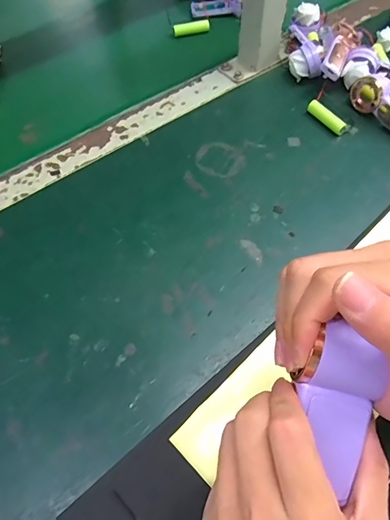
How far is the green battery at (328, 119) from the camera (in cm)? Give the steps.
Opposite edges: (309, 103), (345, 132)
Real size ≈ 5.3 cm
Size in pixels = √((345 − 309)² + (132 − 103)²) = 46 px
Focal length ≈ 410 px
Distance from the camera = focal length × real size ÷ size in pixels = 410 × 5.3 ÷ 46 = 47.2 cm
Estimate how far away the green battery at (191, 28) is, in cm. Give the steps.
Opposite edges: (172, 31), (210, 25)
Real size ≈ 5.3 cm
Size in pixels = √((210 − 172)² + (31 − 25)²) = 38 px
Distance from the camera = focal length × real size ÷ size in pixels = 410 × 5.3 ÷ 38 = 57.2 cm
